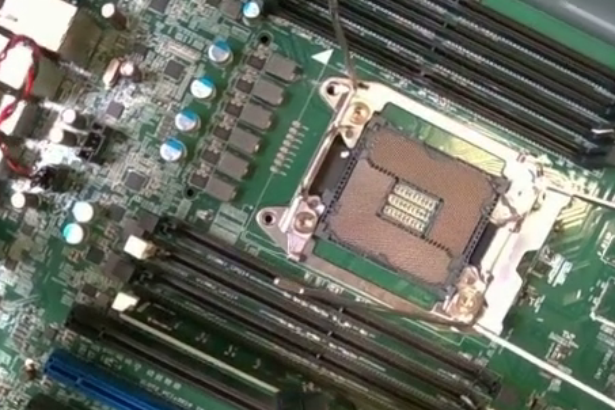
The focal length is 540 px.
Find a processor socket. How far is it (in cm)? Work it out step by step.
Location: (412, 207)
Edges: (342, 174), (477, 242)
Size in pixels = √((477 - 342)² + (242 - 174)²) = 151 px
Physical size ≈ 5.9 cm
Depth = focal length × physical size / size in pixels = 540 × 5.9 / 151 = 21.1 cm
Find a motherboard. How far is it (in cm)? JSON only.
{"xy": [441, 240], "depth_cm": 20.8}
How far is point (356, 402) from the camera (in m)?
0.209
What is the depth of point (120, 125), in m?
0.211
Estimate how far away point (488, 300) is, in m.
0.201
